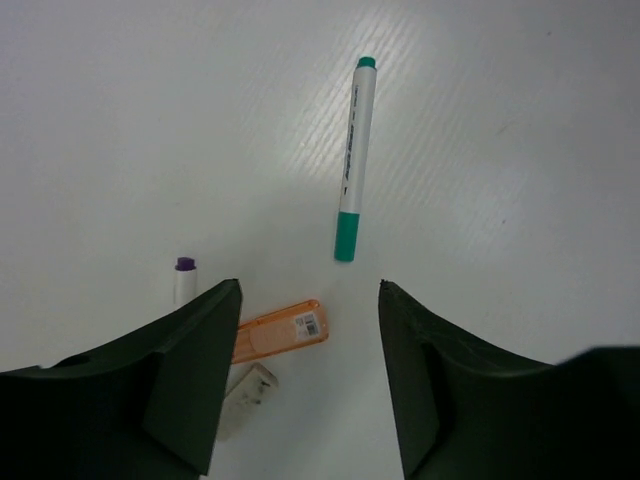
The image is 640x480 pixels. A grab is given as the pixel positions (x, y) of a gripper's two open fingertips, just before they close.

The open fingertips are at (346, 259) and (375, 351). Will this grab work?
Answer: No

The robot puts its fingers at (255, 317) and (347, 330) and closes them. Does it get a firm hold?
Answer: No

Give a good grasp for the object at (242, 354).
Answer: [[269, 295], [292, 363]]

